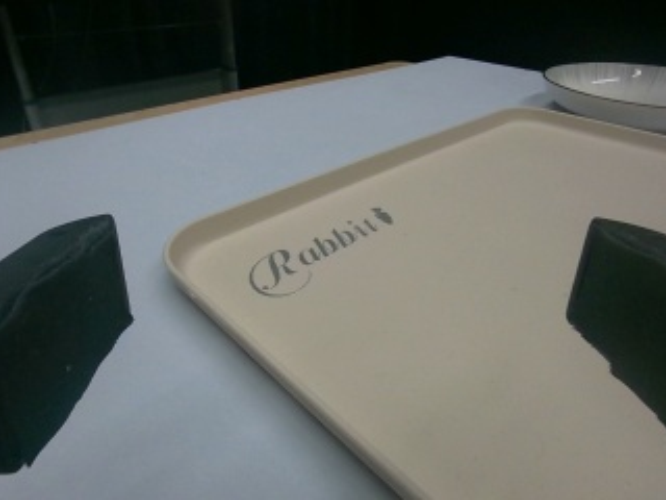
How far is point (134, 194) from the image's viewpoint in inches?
11.06

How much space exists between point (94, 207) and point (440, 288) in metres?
0.206

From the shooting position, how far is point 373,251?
231 millimetres

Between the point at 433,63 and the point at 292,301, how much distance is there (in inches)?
23.41

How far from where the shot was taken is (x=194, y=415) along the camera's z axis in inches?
5.79

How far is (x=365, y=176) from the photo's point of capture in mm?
305

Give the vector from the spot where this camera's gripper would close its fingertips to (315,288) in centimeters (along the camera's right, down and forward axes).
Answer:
(-1.4, 1.1, 9.1)

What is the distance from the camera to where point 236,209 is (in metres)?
0.243

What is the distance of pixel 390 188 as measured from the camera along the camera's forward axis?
29.5cm

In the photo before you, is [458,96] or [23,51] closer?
[458,96]

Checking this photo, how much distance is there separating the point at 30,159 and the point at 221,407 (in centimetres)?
28.1

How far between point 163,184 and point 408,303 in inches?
7.35

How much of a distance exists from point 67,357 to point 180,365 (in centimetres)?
9.9

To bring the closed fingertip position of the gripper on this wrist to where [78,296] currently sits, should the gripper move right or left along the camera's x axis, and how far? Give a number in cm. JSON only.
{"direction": "left", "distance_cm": 4.8}

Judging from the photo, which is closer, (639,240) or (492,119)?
(639,240)

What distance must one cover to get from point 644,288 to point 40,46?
4.856 feet

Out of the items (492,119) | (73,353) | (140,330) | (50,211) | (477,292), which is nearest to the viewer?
(73,353)

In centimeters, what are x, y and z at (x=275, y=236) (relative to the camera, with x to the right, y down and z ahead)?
(-3.1, -0.7, 23.9)

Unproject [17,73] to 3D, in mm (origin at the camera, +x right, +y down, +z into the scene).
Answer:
(-841, -470, 1156)

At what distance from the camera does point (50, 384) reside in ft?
0.217

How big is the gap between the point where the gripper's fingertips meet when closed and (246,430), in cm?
6.8

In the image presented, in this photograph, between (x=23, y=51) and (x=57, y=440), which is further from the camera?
(x=23, y=51)

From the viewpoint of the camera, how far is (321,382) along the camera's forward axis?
0.159 meters

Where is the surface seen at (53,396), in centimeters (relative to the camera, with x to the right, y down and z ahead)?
(-4.3, 2.2, 6.6)

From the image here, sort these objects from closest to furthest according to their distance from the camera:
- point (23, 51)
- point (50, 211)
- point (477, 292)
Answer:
point (477, 292), point (50, 211), point (23, 51)

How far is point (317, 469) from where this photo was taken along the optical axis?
5.23 inches

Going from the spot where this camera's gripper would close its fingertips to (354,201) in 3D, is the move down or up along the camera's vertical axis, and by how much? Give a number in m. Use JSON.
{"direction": "up", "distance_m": 0.037}
